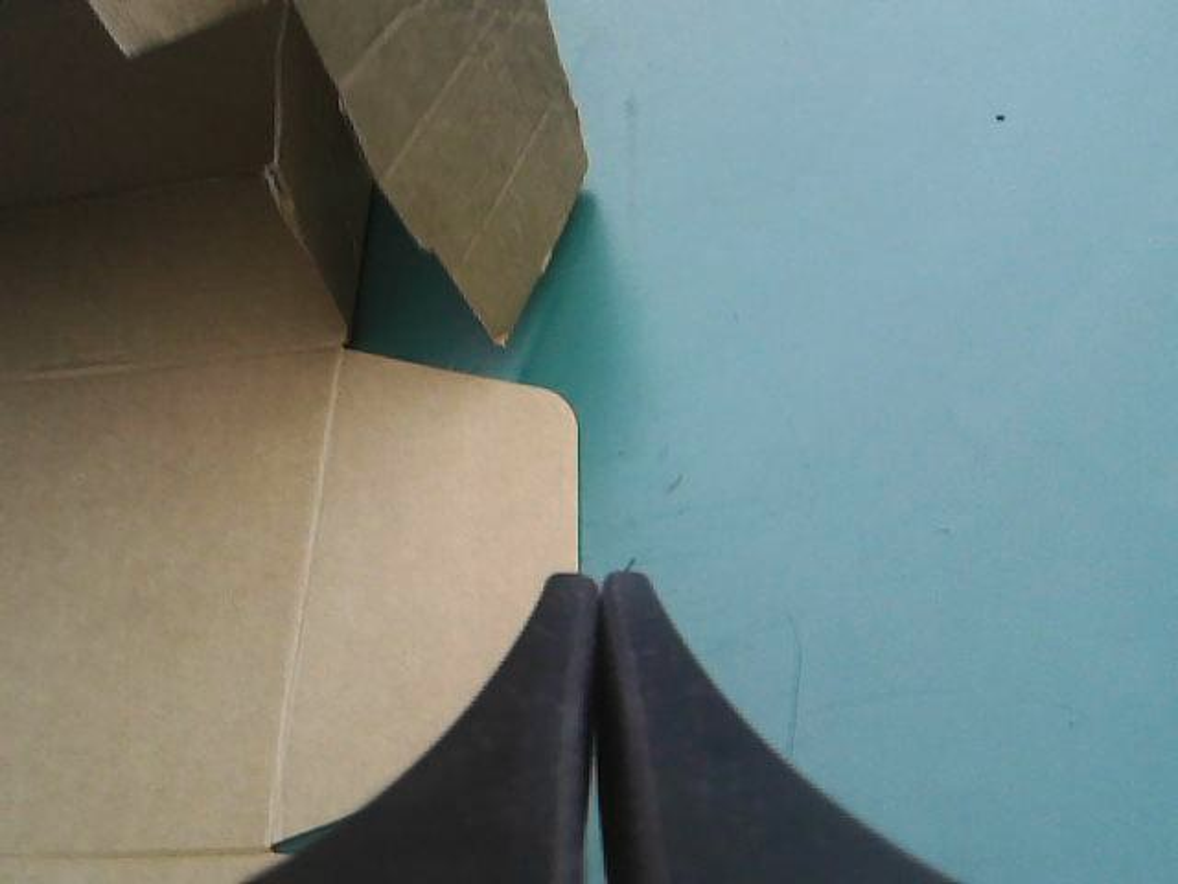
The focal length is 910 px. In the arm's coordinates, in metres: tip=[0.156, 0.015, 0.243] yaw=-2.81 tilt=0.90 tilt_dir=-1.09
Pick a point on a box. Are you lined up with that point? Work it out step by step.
Box: at (254, 514)
Where the gripper would land if lowered straight down: (687, 804)
Gap right in the picture ≈ -0.155 m
Gap up in the picture ≈ 0.097 m
Picture right, in the arm's axes = (cos(yaw), sin(yaw)) = (cos(-2.81), sin(-2.81)) = (-0.946, -0.326)
Picture up, in the arm's axes = (-sin(yaw), cos(yaw)) = (0.326, -0.946)
Move = gap right × picture right + gap up × picture up = -0.155 × (-0.946, -0.326) + 0.097 × (0.326, -0.946) = (0.178, -0.041) m
New position = tip + move = (0.156, 0.015) + (0.178, -0.041) = (0.334, -0.026) m
Distance to move = √(0.178² + (-0.041)²) = 0.183 m
Lined up (within 0.02 m)? 0.183 ≥ 0.02, so no
